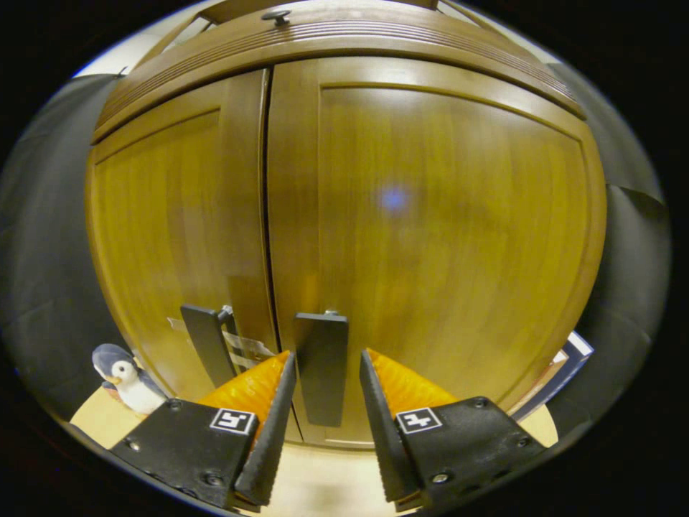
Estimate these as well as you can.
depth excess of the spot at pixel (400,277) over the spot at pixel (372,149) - 2.4 cm
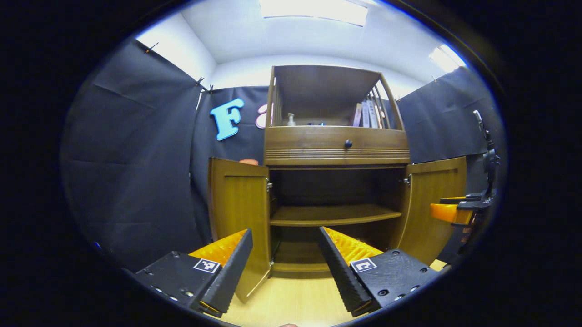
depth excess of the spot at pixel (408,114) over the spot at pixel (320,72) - 28.8 cm
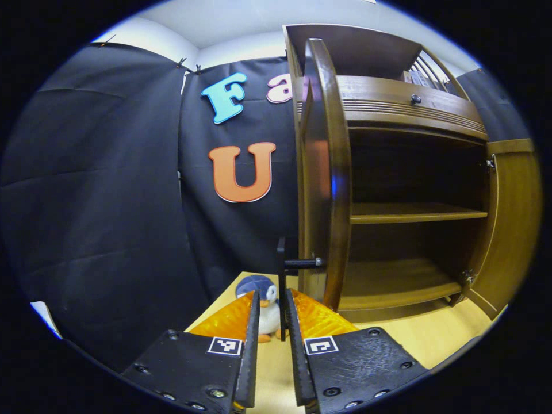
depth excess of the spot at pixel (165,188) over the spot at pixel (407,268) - 13.5 cm
